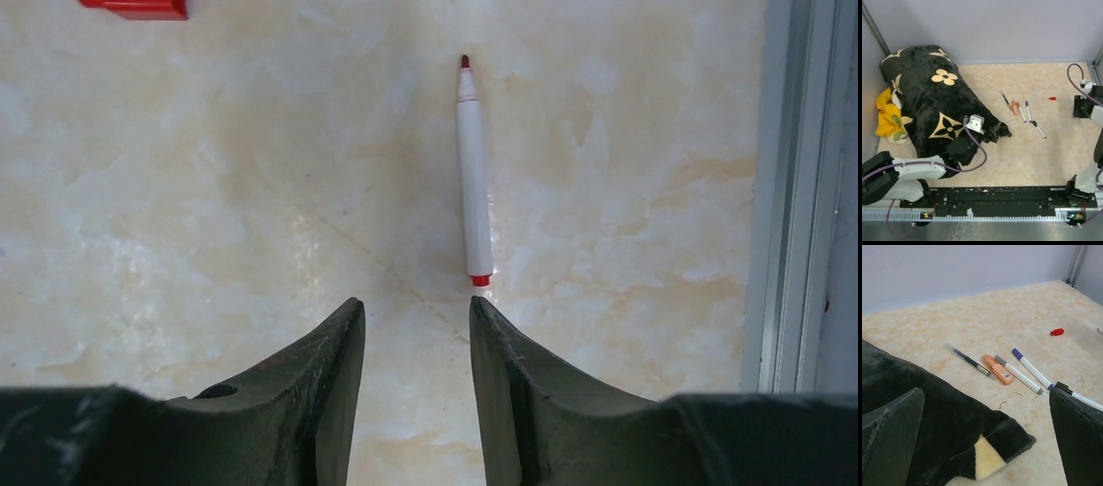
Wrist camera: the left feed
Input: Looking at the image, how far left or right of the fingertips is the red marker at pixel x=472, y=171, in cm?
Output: right by 2
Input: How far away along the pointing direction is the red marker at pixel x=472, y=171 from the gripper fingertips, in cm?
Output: 5
